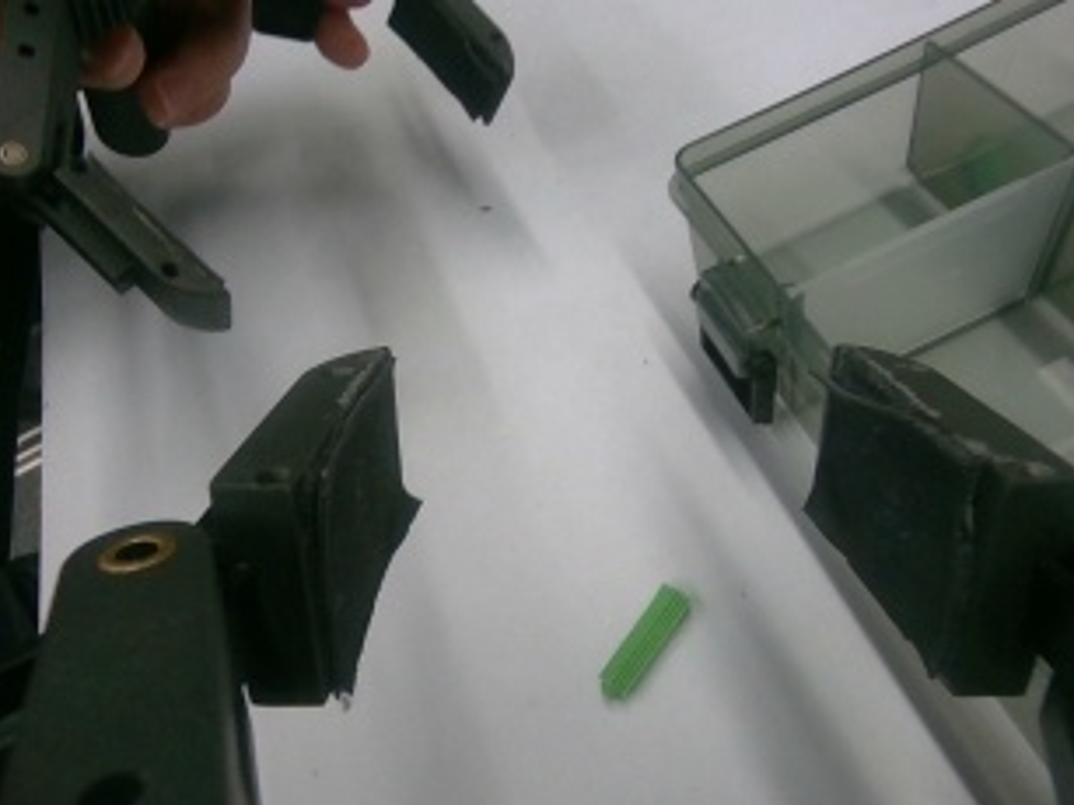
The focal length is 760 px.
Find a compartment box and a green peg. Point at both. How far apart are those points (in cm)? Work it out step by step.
Compartment box: at (1002, 225), depth ≈ 14.9 cm
Green peg: at (645, 642), depth ≈ 15.2 cm
Gap in the image plane ≈ 10.8 cm
Depth gap = 15.2 − 14.9 = 0.3 cm
Distance = √(gap in the image plane² + depth gap²) = √(10.8² + 0.3²) = 10.8 cm
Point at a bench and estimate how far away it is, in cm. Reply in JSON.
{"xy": [550, 351], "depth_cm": 20.3}
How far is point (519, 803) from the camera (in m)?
0.146
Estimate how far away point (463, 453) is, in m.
0.193
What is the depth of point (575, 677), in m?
0.156
